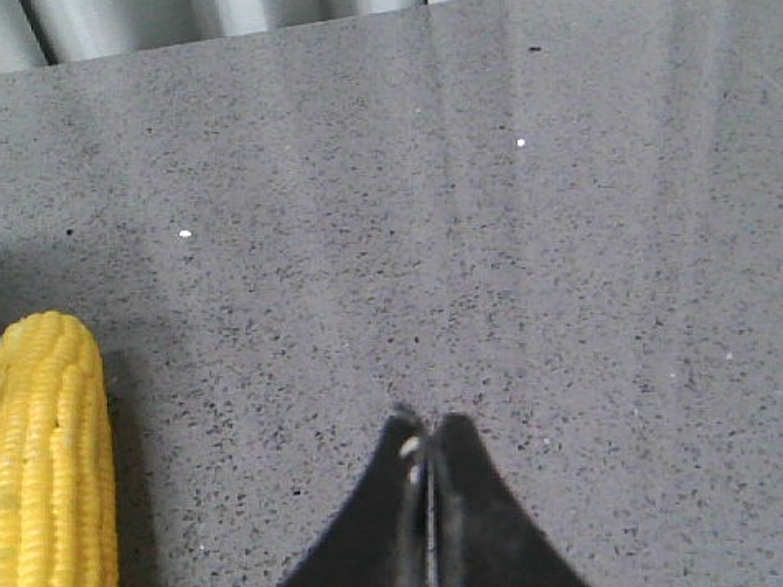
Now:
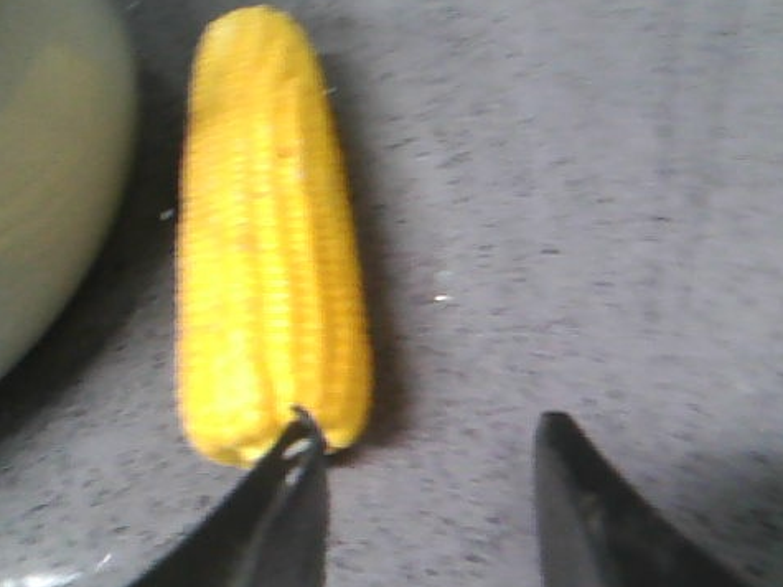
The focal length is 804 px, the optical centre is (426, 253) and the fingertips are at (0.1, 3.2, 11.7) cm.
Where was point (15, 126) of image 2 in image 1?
out of view
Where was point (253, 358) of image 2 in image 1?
out of view
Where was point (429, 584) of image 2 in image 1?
out of view
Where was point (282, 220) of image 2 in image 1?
[45, 479]
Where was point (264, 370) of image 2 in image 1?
out of view
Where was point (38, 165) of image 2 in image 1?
out of view
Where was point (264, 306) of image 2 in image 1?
[15, 555]
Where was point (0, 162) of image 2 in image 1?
out of view
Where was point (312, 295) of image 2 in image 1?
[63, 542]
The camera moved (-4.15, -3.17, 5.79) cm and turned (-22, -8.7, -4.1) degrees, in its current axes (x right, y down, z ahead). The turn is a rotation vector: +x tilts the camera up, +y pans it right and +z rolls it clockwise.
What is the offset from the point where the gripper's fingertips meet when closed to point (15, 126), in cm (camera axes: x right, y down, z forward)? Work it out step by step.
In image 1: out of view, so can't triangulate
Depth by eye ≈ 22.2 cm
Right of the camera = (x - centre x) × depth / focal length = (15 - 426) × 22.2 / 804 = -11.3 cm
Down from the camera = (y - centre y) × depth / focal length = (126 - 253) × 22.2 / 804 = -3.5 cm
From the fingertips = (right, down, depth) - fingertips = (-11.3, -3.5, 22.2) - (0.1, 3.2, 11.7) = (-11.4, -6.7, 10.5) cm
Would the fingertips close on that exact spot? no
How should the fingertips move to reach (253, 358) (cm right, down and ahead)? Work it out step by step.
In image 1: out of view, so can't triangulate
Depth by eye ≈ 20.2 cm
Right of the camera = (x - centre x) × depth / focal length = (253 - 426) × 20.2 / 804 = -4.3 cm
Down from the camera = (y - centre y) × depth / focal length = (358 - 253) × 20.2 / 804 = 2.6 cm
From the fingertips = (right, down, depth) - fingertips = (-4.3, 2.6, 20.2) - (0.1, 3.2, 11.7) = (-4.4, -0.6, 8.5) cm
Would the fingertips close on that exact spot? no
